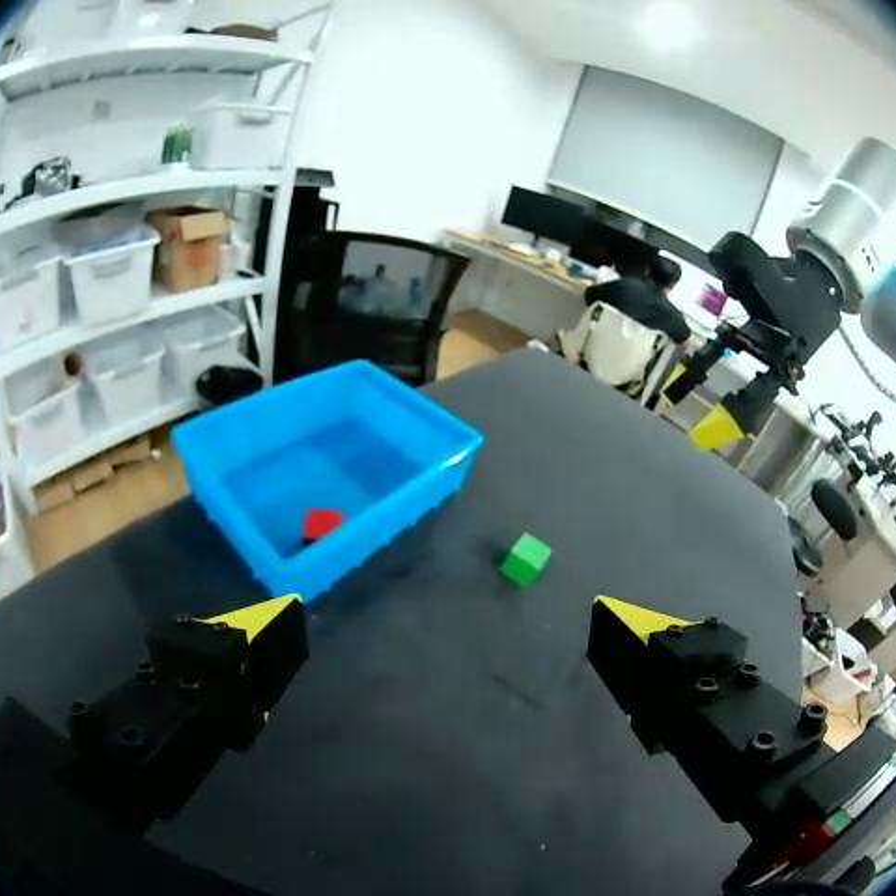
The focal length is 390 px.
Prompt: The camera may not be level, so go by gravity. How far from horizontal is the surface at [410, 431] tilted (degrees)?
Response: 89

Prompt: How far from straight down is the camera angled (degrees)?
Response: 54

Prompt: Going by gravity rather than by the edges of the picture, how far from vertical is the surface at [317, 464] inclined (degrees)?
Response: 89

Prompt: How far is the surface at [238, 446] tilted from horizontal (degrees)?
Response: 86

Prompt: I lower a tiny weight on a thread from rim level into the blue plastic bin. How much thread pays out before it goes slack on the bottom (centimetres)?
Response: 6.9

